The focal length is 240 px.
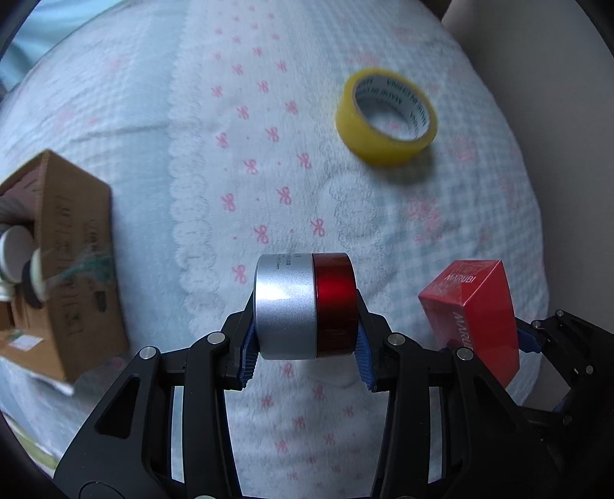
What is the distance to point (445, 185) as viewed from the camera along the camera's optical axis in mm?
207

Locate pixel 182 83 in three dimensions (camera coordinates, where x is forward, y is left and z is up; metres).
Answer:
(0.183, 0.130, 0.158)

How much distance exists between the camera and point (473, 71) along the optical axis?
26.5cm

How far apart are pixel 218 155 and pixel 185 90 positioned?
3.62 inches

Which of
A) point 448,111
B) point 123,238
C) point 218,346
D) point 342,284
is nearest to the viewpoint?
point 218,346

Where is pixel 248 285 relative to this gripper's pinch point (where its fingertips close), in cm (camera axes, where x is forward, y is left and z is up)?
(4.6, 4.5, -0.4)

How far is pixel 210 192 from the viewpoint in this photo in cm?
18.0

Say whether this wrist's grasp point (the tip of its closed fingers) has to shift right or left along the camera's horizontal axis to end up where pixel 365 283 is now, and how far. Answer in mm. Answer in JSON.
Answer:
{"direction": "right", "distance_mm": 49}

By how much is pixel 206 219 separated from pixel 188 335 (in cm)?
9.7

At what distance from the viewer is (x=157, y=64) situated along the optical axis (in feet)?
0.592

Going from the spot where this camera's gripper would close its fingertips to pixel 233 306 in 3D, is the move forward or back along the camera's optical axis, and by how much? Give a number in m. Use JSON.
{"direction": "forward", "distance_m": 0.042}

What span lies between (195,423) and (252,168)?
0.590 feet

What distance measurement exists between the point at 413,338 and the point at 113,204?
30.7 cm

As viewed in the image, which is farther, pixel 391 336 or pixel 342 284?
pixel 342 284

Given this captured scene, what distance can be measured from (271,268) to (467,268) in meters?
0.111

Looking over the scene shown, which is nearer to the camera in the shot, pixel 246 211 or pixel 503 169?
pixel 246 211

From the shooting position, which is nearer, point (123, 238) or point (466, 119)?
point (123, 238)

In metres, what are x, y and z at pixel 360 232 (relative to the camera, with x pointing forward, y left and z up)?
(0.193, -0.044, 0.002)

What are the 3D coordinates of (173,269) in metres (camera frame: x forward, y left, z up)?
(0.170, 0.109, -0.028)

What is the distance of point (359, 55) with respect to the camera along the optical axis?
21.5 centimetres

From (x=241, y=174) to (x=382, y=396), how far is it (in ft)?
0.767

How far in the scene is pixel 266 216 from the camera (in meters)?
0.185

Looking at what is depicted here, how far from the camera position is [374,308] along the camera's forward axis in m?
0.187

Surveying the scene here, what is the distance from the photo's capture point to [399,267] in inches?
7.62

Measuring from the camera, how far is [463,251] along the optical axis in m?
0.201

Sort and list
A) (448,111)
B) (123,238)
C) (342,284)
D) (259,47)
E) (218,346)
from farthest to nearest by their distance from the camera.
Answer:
(448,111)
(259,47)
(123,238)
(342,284)
(218,346)

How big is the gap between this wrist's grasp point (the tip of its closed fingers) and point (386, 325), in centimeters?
5.3
